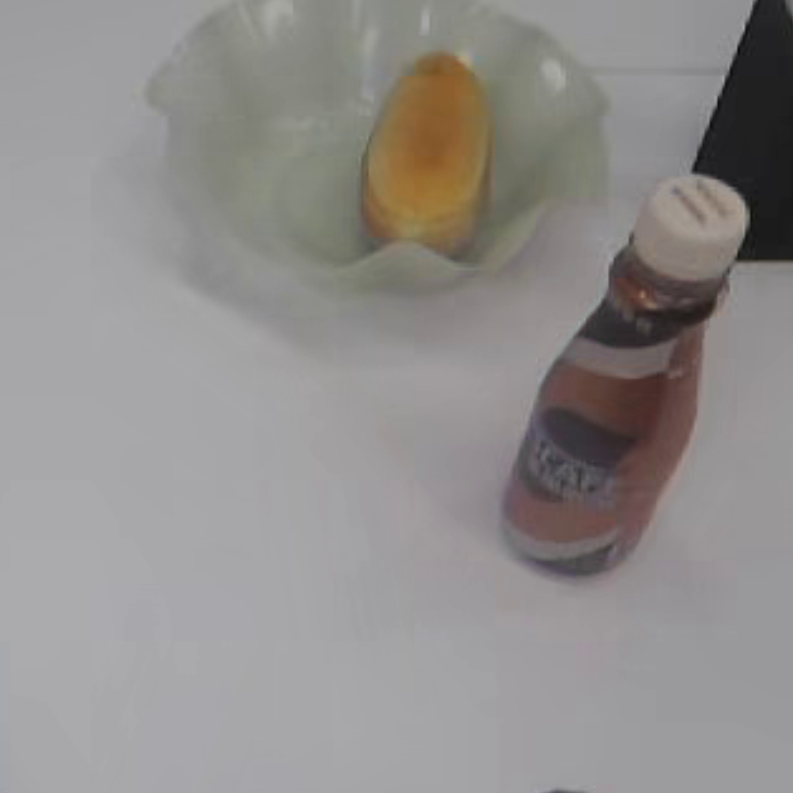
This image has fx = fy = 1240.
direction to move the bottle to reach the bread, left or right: left
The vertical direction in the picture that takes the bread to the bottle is down.
